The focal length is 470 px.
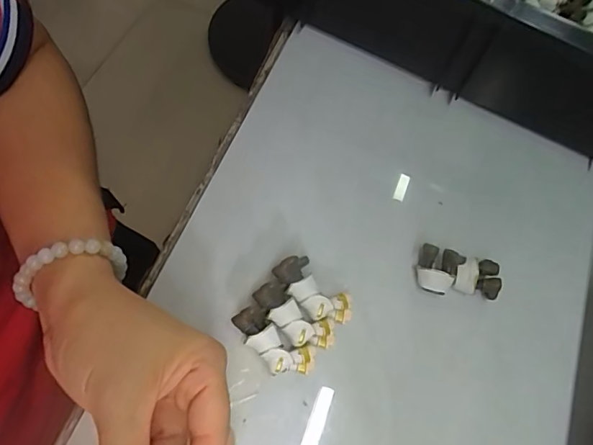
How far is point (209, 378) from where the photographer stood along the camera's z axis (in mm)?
215

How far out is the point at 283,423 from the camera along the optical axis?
0.26 metres

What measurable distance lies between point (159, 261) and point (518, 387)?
0.775 feet

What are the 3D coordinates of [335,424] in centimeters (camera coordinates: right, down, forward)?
(2.2, 11.1, 26.1)

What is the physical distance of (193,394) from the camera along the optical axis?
212mm

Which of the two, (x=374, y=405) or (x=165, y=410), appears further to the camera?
(x=374, y=405)

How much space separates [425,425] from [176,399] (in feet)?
0.47

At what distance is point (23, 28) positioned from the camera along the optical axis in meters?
0.30

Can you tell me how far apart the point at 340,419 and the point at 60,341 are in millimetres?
151

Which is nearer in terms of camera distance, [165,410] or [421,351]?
[165,410]

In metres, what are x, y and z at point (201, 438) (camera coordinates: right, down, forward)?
(-0.040, 0.091, 0.201)

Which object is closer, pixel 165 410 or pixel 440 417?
pixel 165 410

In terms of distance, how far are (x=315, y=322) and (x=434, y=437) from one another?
0.10m

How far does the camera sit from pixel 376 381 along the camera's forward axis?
279mm

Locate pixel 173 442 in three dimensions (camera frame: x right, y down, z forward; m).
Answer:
(-0.057, 0.102, 0.221)

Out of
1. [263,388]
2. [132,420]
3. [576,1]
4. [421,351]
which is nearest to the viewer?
[132,420]

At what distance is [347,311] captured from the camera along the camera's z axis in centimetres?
28.0

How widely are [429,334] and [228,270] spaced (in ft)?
0.43

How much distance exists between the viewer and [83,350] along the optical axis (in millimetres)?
202

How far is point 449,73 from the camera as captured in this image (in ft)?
1.17

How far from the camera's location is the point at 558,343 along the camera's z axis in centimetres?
29.4

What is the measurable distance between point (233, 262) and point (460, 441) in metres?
0.17

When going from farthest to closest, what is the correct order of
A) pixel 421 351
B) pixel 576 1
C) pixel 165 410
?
pixel 576 1 → pixel 421 351 → pixel 165 410
